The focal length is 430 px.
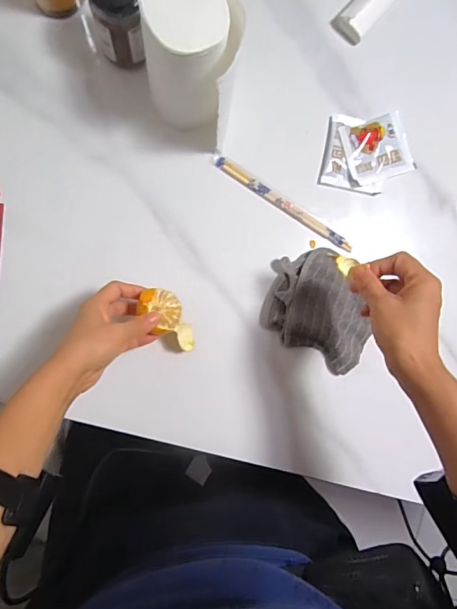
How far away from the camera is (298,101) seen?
21.43 inches

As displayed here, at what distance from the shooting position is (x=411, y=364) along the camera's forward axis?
353 millimetres

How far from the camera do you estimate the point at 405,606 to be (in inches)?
12.05

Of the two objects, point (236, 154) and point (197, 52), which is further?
point (236, 154)

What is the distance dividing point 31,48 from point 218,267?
338 mm

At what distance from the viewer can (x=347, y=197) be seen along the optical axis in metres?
0.55

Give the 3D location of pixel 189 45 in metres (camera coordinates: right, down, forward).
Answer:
(-0.034, -0.223, 0.376)

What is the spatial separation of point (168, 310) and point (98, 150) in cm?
21.9

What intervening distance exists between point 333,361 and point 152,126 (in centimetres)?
35.6

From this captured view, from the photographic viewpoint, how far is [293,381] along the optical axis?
531mm

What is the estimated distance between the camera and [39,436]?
342mm

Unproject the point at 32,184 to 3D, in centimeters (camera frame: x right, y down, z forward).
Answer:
(-23.0, -14.1, 50.7)

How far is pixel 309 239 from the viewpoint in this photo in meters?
0.54

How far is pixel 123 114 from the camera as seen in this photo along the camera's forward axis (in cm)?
51.8

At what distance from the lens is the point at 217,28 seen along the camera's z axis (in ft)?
1.25

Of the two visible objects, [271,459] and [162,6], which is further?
[271,459]

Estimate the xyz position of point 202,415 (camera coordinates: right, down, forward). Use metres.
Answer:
(-0.032, 0.135, 0.522)

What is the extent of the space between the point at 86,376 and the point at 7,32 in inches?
16.75

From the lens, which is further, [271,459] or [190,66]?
[271,459]

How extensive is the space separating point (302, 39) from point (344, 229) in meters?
0.24

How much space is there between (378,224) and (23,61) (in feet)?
1.54
